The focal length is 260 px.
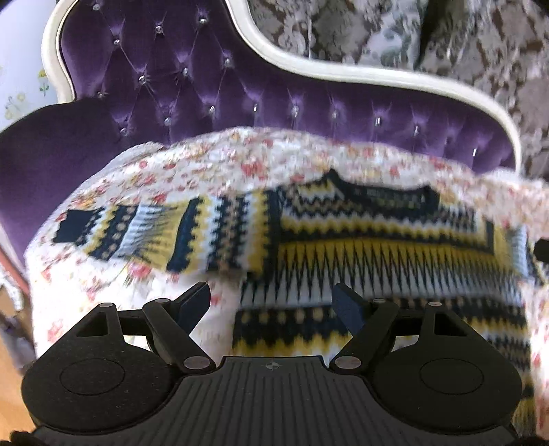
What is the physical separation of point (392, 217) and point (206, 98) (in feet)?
1.47

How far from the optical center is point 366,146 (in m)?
0.47

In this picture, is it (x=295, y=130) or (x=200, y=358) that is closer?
(x=200, y=358)

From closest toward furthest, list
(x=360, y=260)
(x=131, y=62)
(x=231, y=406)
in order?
(x=231, y=406) → (x=360, y=260) → (x=131, y=62)

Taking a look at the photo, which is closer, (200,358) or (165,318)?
(200,358)

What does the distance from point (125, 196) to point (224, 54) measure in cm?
36.3

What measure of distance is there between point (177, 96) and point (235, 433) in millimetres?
591

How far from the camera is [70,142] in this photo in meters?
0.36

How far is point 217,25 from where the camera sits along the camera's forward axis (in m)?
0.41

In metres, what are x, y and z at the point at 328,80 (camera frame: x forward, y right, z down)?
(0.479, 0.124, -0.323)

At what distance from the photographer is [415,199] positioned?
35.2 cm

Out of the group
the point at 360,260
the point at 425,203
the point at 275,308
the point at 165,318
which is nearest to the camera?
the point at 165,318

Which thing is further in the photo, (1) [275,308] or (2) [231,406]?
(1) [275,308]

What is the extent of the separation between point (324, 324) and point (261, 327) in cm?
5.5

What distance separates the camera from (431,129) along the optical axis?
46.0 cm

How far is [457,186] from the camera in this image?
40.4cm

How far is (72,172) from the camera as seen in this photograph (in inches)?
14.32

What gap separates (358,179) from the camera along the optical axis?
39.5 cm

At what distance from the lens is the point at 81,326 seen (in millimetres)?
70

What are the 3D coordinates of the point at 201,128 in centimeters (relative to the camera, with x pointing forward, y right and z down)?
(53.6, -15.9, -22.8)

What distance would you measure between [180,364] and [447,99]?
647 millimetres

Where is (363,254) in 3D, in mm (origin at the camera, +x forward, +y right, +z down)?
(272, 103, 28)

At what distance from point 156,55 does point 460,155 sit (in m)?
0.73
